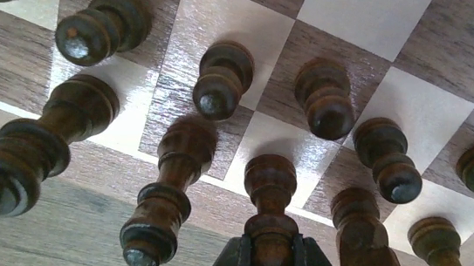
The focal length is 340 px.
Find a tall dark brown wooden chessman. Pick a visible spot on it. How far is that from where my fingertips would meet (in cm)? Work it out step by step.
Where the fingertips would meet: at (271, 257), depth ≈ 9.5 cm
Tall dark brown wooden chessman: at (29, 152), depth ≈ 7.2 cm
Forward = object depth - fingertip depth = 7.2 - 9.5 = -2.3 cm
Right of the fingertips ≈ -5.2 cm
Down from the fingertips ≈ -3.1 cm
Total distance = sqrt(forward^2 + right^2 + down^2) = sqrt((-2.3)^2 + (-5.2)^2 + (-3.1)^2) = 6.5 cm
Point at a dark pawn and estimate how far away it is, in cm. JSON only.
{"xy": [381, 142], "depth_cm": 9.9}
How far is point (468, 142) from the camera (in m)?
0.109
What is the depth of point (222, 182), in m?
0.120
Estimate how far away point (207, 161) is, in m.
0.105
